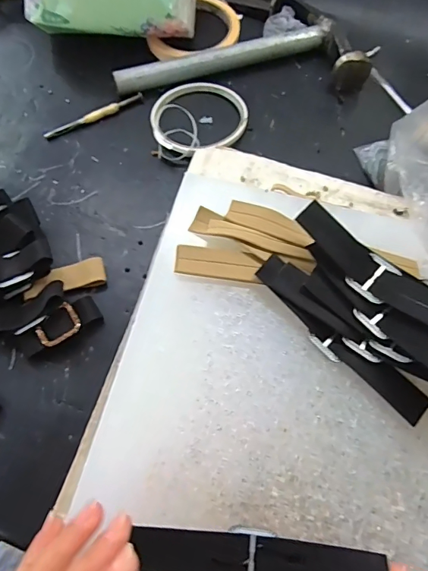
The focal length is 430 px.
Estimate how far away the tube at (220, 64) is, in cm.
40.7
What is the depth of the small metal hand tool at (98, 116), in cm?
38.6
